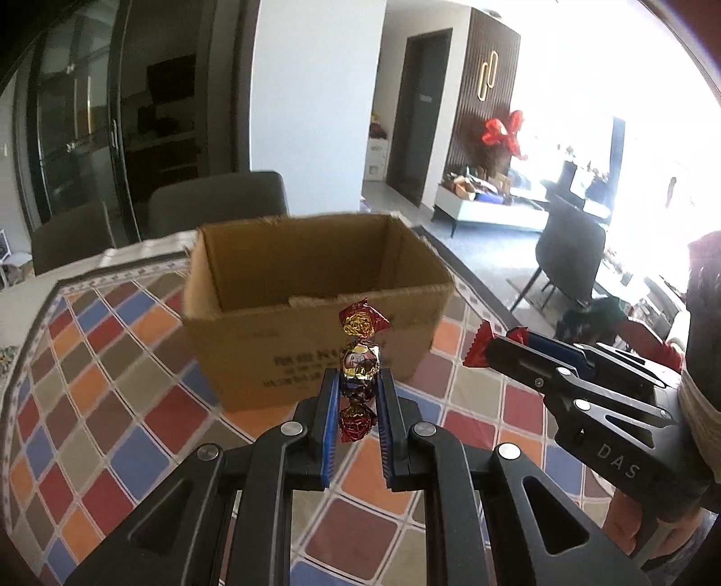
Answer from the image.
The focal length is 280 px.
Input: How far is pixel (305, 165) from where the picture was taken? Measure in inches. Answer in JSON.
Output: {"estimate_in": 49.1}
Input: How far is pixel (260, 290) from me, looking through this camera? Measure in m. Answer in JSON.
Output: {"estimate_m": 0.342}
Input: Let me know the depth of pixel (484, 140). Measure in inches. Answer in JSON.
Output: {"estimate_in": 80.9}
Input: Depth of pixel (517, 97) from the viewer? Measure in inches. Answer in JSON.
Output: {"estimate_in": 71.8}
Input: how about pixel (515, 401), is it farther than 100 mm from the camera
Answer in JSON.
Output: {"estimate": true}
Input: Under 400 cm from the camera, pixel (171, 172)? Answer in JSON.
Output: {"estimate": true}
